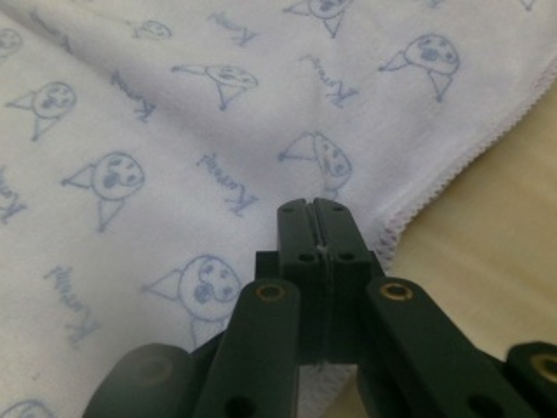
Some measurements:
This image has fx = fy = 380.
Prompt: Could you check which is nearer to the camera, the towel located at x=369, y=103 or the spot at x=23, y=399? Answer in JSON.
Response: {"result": "spot at x=23, y=399"}

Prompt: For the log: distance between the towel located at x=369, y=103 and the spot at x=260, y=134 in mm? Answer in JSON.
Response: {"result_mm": 46}

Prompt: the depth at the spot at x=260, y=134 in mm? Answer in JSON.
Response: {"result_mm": 132}

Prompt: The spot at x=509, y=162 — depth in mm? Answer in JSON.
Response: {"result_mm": 125}

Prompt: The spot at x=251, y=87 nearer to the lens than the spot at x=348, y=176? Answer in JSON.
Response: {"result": false}

